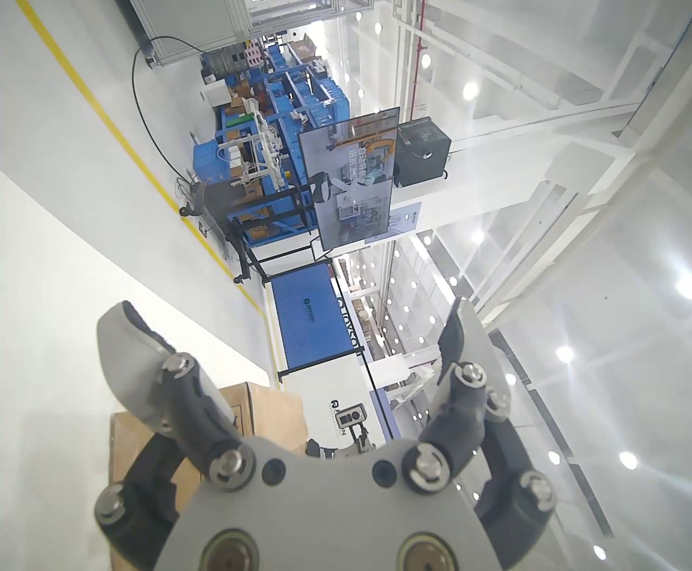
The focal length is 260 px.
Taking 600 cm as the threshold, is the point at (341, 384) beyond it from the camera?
no
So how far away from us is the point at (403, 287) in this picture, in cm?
Approximately 647.9 cm.
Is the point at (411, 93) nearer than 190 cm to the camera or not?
no
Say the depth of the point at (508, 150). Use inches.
About 134.5 in.
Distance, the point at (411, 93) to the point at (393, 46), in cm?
I get 88.7 cm.
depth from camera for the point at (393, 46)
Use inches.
177.4 in.
